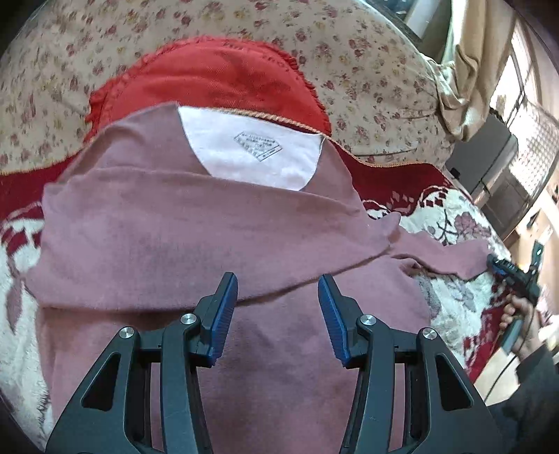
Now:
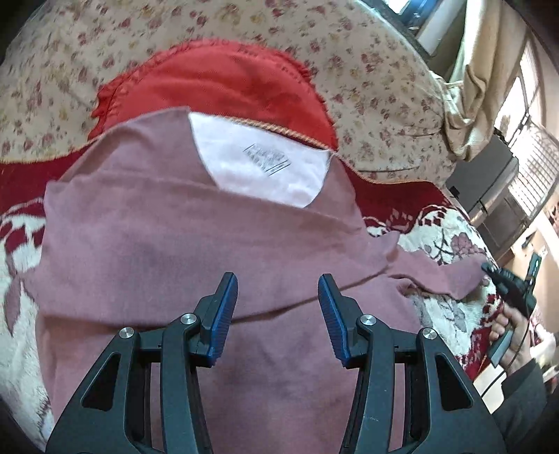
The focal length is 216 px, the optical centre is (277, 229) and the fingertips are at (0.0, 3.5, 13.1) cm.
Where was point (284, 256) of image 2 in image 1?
[281, 239]
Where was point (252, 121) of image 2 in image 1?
[240, 110]
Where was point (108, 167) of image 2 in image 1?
[102, 165]
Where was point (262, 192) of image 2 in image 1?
[255, 177]
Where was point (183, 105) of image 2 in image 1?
[172, 101]
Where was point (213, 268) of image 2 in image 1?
[209, 253]
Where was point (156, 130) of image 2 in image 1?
[147, 126]
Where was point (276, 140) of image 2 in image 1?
[266, 126]
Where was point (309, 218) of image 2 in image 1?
[305, 201]
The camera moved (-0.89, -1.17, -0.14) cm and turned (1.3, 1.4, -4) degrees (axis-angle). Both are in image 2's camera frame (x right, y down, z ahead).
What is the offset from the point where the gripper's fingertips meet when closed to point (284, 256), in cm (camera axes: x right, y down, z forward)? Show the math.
In image 1: (281, 239)
Lens distortion: small
With the camera's turn undone = (281, 239) rotated by (-1.3, -1.4, 4) degrees = (275, 244)
Shift in y = 244 - 256 = -12 px
Pixels from centre = 244 - 229 = 15 px
Depth = (focal length * move down - pixels from centre * move ahead) / shift = (216 * (-1.17) - 15 * (-0.14)) / (-12) = (-252.72 - (-2.1)) / (-12) = -250.62 / (-12) = 20.9 cm
Right of the camera = (x - centre x) * depth / focal length = (284 - 277) * 20.9 / 216 = 0.7 cm
Down from the camera = (y - centre y) * depth / focal length = (256 - 229) * 20.9 / 216 = 2.6 cm
Offset = (right, down, depth) - fingertips = (0.7, 2.6, 20.9) - (0.0, 3.5, 13.1) = (0.7, -0.9, 7.8) cm
Between the fingers? no
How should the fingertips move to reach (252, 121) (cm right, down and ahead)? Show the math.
In image 1: (240, 110)
Lens distortion: too large to triangulate
Estimated depth ≈ 23.0 cm
Right of the camera ≈ -2.9 cm
Down from the camera ≈ -12.7 cm
Offset = (right, down, depth) - fingertips = (-2.9, -12.7, 23.0) - (0.0, 3.5, 13.1) = (-2.9, -16.2, 9.9) cm
Between the fingers? no
